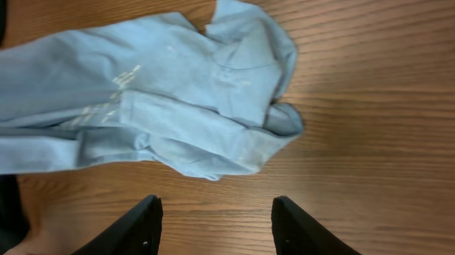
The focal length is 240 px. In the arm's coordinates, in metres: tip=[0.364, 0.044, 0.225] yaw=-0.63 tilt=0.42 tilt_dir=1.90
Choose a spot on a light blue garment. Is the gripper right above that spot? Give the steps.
Light blue garment: at (133, 90)
Where the gripper would land: (279, 114)
Offset right in the image: about -0.195 m
Offset up in the image: about 0.026 m
Image right, in the arm's axes = (cos(yaw), sin(yaw)) = (cos(-0.63), sin(-0.63)) = (0.808, -0.589)
Image up, in the arm's axes = (-sin(yaw), cos(yaw)) = (0.589, 0.808)
Move = offset right * image right + offset up * image up = -0.195 * (0.808, -0.589) + 0.026 * (0.589, 0.808) = (-0.142, 0.136) m
Goal = tip + move = (0.364, 0.044) + (-0.142, 0.136) = (0.222, 0.180) m
Distance to move = sqrt((-0.142)^2 + 0.136^2) = 0.197 m
Lined up (within 0.02 m)? 0.197 >= 0.02, so no
